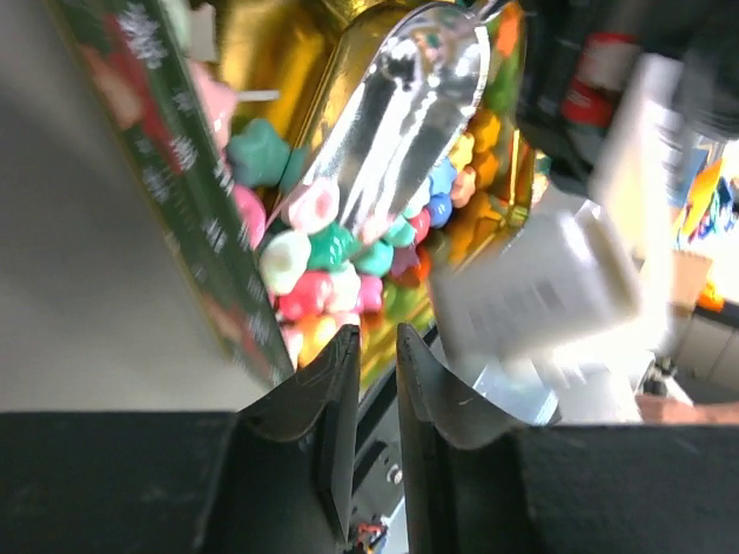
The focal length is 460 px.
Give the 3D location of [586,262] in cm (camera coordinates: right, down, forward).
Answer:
(4.0, -0.3, 8.3)

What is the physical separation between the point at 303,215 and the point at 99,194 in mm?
67

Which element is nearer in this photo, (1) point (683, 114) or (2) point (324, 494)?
(2) point (324, 494)

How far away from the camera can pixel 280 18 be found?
15.3 cm

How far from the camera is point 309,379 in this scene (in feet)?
0.322

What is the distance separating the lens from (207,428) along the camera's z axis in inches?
1.32

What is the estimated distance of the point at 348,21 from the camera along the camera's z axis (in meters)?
0.167

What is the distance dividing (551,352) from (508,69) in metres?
0.185

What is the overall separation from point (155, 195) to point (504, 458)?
0.137 meters

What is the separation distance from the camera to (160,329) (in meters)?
0.166

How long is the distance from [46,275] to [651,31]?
0.162 metres

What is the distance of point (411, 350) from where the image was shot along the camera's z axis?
119mm

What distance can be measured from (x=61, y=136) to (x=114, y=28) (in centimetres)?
3.8

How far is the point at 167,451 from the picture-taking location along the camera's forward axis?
3.2cm

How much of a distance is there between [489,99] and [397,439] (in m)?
0.250

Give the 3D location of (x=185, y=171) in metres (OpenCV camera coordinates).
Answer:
(-0.049, -0.028, 0.121)

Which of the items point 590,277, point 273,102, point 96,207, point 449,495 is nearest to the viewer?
point 449,495

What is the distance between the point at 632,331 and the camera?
0.078 meters

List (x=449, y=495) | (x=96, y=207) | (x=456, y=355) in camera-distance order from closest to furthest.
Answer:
(x=449, y=495)
(x=456, y=355)
(x=96, y=207)

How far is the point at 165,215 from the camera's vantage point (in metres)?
0.145

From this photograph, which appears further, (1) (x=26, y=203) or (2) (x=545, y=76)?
(1) (x=26, y=203)

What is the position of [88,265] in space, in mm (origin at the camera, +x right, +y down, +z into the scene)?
(-86, -3, 140)
